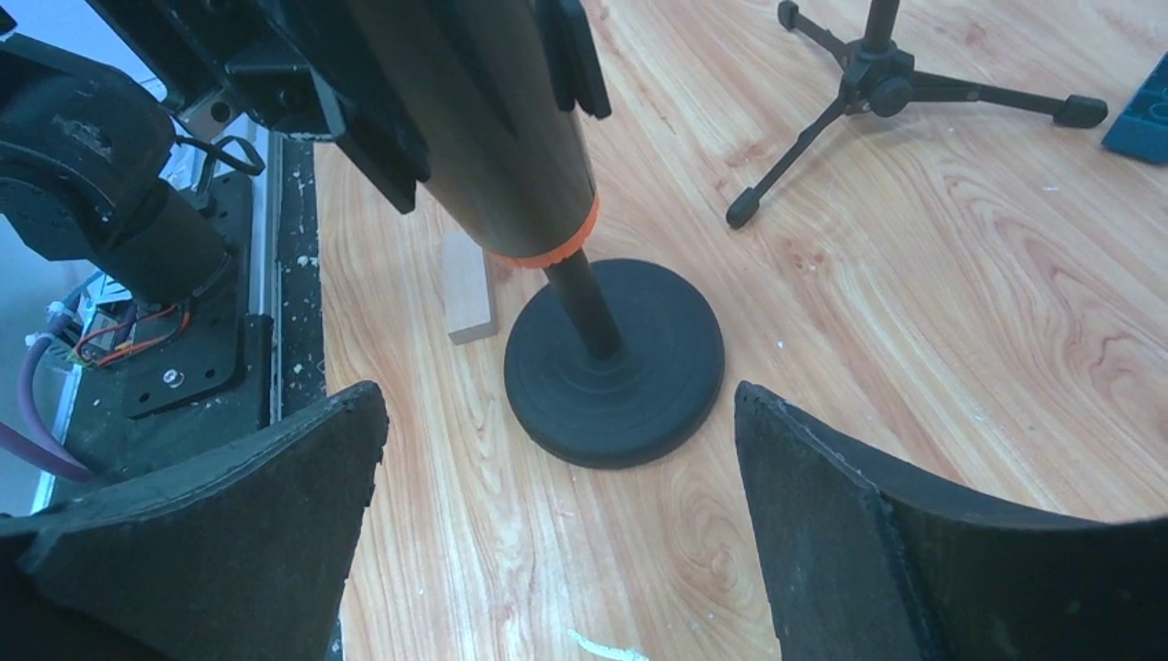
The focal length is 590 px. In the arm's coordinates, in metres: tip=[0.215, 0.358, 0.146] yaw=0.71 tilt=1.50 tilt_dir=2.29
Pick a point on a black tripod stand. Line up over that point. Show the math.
Black tripod stand: pixel (882, 86)
Where the gripper would land: (618, 546)
Error right in the picture ~ 0.164 m
Error up in the picture ~ 0.229 m
Picture right, in the arm's axes = (cos(yaw), sin(yaw)) = (cos(0.71), sin(0.71)) = (0.758, 0.652)
Picture up, in the arm's axes = (-sin(yaw), cos(yaw)) = (-0.652, 0.758)
Move = error right * picture right + error up * picture up = 0.164 * (0.758, 0.652) + 0.229 * (-0.652, 0.758) = (-0.025, 0.281) m
Goal = tip + move = (0.215, 0.358) + (-0.025, 0.281) = (0.190, 0.639) m
Distance to move = sqrt((-0.025)**2 + 0.281**2) = 0.282 m
Lined up before the move (within 0.02 m)? 0.282 >= 0.02, so no
